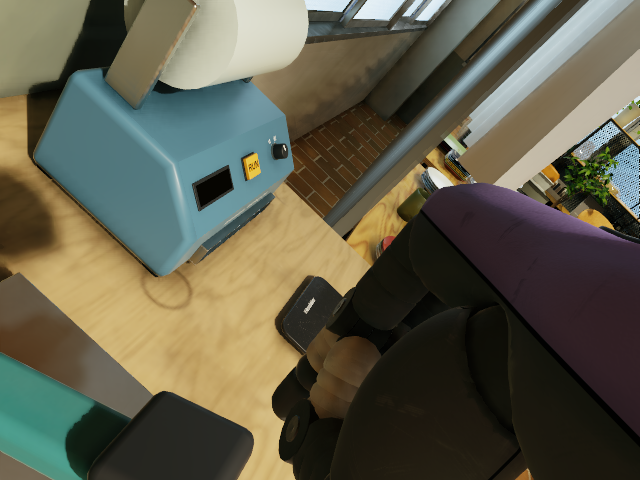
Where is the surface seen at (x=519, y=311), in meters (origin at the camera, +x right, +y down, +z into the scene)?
(0.030, 0.011, 0.075)

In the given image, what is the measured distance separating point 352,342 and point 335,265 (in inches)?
30.75

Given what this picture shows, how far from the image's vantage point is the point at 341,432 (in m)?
0.096

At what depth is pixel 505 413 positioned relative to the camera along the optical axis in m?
0.076

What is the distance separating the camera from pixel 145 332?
21.98 inches

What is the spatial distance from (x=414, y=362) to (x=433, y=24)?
4964 millimetres

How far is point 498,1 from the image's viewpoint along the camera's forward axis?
14.605 ft

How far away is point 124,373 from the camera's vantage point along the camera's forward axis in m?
0.451

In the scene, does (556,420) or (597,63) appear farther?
(597,63)

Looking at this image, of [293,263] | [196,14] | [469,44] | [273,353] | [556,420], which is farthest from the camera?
[469,44]

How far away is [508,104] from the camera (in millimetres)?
1328

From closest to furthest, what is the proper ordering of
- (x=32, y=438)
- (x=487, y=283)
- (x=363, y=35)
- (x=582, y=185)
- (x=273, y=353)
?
(x=487, y=283)
(x=32, y=438)
(x=273, y=353)
(x=363, y=35)
(x=582, y=185)

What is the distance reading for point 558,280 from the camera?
0.072 m

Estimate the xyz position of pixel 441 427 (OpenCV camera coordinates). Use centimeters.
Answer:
(1.9, 3.0, 7.8)

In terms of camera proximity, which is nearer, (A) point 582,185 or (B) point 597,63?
(B) point 597,63

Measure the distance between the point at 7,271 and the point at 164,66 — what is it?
0.265 metres

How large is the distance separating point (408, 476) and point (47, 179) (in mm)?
642

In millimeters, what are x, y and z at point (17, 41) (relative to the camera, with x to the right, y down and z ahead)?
(-361, -237, 589)

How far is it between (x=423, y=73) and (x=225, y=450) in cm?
488.4

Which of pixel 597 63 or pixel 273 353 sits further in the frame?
pixel 597 63

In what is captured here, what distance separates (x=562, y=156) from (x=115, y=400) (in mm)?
5066

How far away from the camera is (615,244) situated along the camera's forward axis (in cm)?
7.7

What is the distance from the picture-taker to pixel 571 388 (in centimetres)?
6.0
